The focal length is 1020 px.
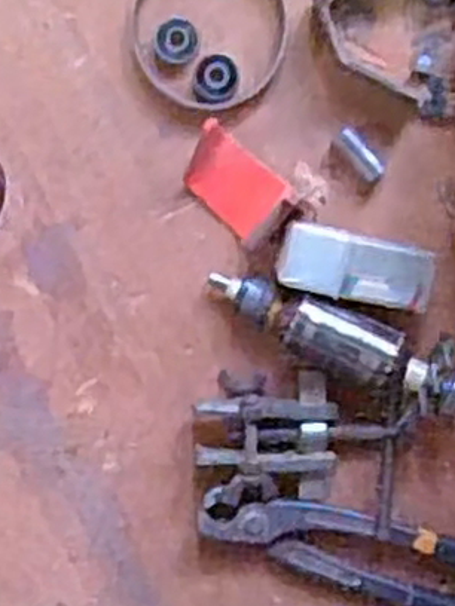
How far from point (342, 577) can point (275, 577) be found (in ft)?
0.111

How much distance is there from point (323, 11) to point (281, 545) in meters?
0.259

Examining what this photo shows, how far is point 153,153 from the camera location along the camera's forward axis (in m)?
0.489

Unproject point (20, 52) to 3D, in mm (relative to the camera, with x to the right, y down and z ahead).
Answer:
(-99, -120, 483)

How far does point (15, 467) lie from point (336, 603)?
178 millimetres

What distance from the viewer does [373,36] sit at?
472mm

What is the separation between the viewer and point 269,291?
47.8 centimetres

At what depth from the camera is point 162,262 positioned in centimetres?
49.6

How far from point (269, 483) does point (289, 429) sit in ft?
0.089

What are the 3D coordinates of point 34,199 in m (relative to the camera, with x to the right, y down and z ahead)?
(-0.094, -0.050, 0.494)

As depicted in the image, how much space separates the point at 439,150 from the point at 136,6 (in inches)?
6.28

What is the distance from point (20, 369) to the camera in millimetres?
504

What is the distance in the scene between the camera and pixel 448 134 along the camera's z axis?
1.606ft

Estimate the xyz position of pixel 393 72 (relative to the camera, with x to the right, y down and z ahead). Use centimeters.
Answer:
(7.6, -10.7, 47.5)

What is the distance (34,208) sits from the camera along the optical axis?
49.4cm

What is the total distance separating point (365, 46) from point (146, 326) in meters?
0.168

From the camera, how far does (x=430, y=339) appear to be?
500mm

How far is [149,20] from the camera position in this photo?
479mm
